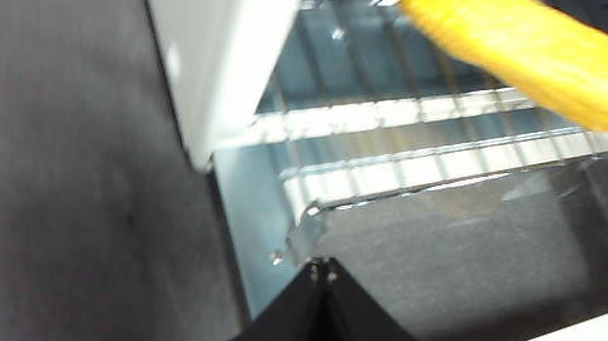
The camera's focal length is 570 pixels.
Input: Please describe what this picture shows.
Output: The picture is a slightly blurry close-up of a metal appliance-like structure with a wire rack, a long yellow object above the rack, a dark surface to the left, and a black gripper tip at the bottom edge.
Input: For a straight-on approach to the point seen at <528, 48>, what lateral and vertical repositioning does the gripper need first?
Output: right 3.3 inches / up 1.3 inches
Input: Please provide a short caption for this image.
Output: Yellow object above a wire rack
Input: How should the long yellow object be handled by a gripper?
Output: It should be grasped gently around its narrower width and lifted clear of the wires before being moved sideways.
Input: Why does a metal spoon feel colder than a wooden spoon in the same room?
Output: Metal conducts heat away from the hand more quickly than wood does.
